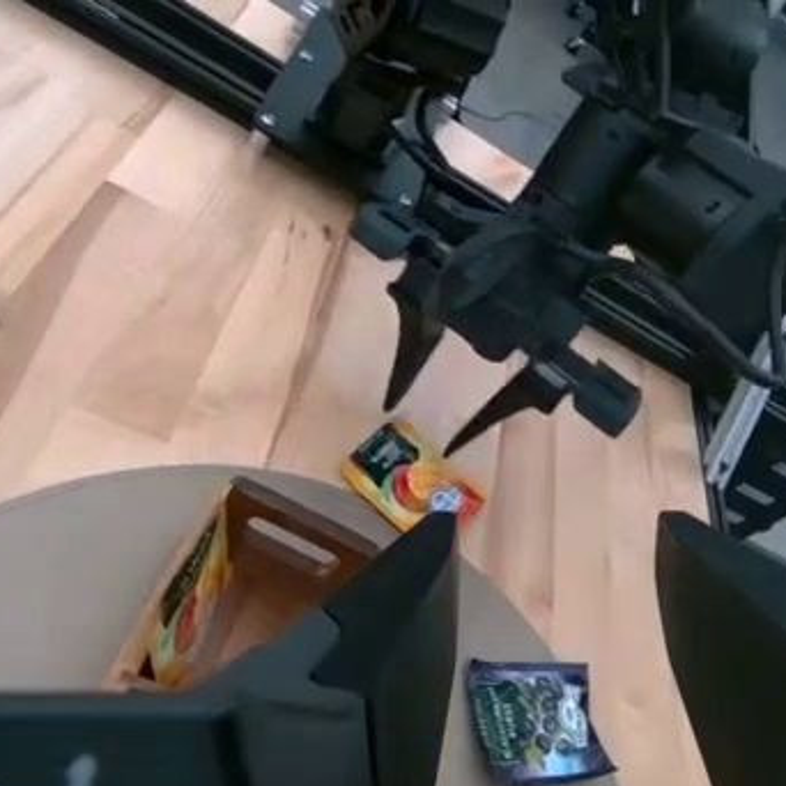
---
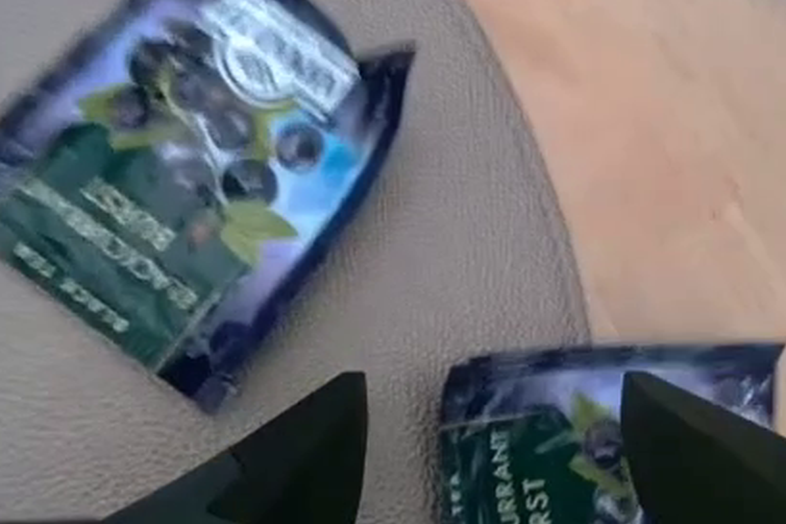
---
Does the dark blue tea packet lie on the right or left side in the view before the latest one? right
